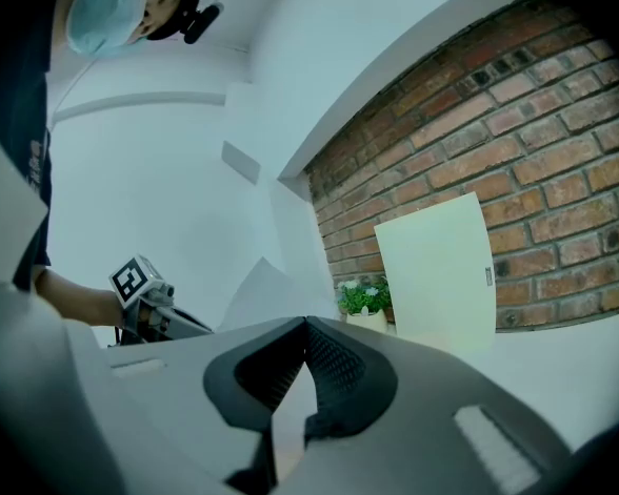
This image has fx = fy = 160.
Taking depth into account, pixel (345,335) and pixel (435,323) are 14.1 inches apart.
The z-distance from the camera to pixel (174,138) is 22.4 inches.
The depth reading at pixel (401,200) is 15.2 inches.
